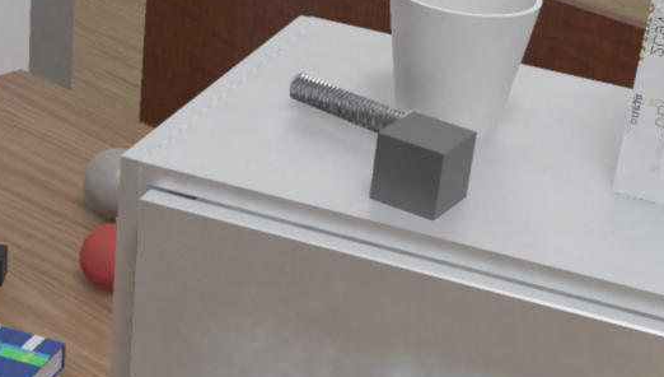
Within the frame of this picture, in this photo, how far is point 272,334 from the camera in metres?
0.77

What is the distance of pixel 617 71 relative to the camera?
1563 millimetres

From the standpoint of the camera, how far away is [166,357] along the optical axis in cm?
79.7

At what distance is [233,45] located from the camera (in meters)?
1.88

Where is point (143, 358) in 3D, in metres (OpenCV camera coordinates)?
(-0.099, 0.089, 0.802)

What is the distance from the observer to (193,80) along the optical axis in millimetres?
1940

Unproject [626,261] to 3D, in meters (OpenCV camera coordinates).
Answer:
(0.141, 0.035, 0.729)

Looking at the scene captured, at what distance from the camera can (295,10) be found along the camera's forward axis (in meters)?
1.80

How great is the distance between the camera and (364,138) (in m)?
0.83

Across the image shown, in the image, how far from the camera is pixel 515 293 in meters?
0.72

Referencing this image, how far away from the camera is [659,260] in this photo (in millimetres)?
734

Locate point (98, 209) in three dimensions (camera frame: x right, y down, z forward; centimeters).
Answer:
(-22.1, 2.0, 145.4)
